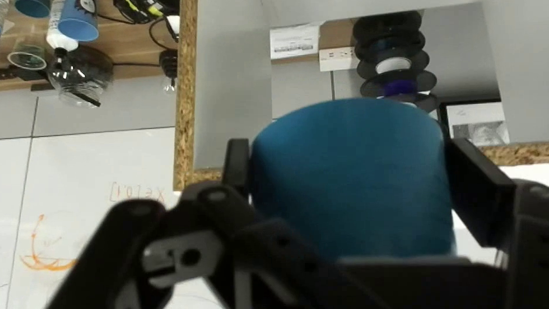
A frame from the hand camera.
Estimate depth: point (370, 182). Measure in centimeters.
roughly 13 cm

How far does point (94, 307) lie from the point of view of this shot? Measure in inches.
roughly 3 in

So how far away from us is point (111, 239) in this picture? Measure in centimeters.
roughly 10 cm

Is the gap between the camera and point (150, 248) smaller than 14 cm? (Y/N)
Y

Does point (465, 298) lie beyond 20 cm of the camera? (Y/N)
N

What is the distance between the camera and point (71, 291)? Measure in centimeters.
roughly 8 cm

